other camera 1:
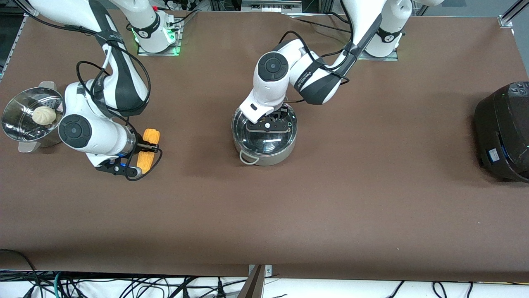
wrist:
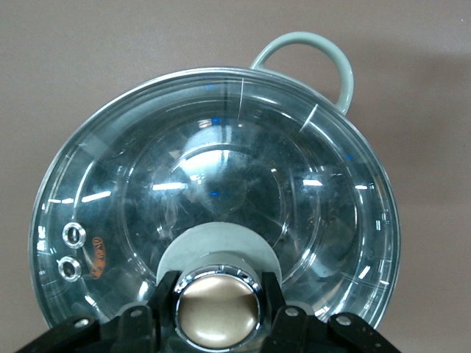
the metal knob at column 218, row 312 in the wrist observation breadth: 3.7 cm
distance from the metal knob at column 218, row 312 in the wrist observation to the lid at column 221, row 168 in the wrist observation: 10.8 cm
